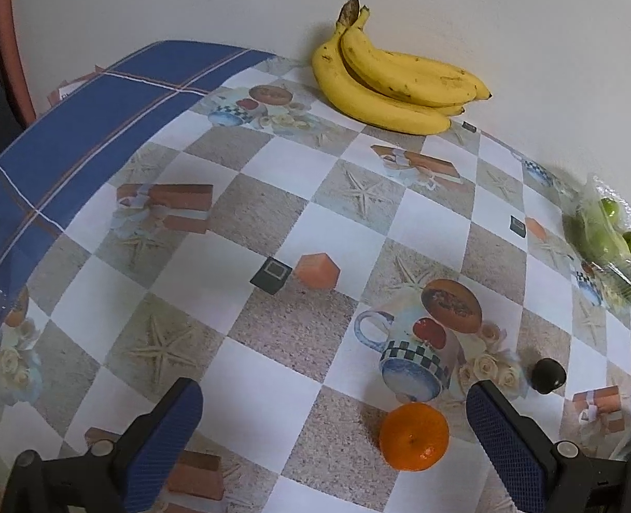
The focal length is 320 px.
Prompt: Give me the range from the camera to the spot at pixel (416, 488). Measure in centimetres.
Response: 14.9 centimetres from the camera.

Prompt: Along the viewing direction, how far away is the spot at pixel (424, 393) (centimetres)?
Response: Maybe 18.3 centimetres.

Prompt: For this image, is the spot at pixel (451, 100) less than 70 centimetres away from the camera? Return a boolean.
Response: true

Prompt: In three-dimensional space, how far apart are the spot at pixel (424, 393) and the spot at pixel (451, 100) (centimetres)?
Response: Somewhere around 29.3 centimetres.

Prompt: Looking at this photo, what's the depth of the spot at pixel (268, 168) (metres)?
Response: Estimated at 0.267 metres.

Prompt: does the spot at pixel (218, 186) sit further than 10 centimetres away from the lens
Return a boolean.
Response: true

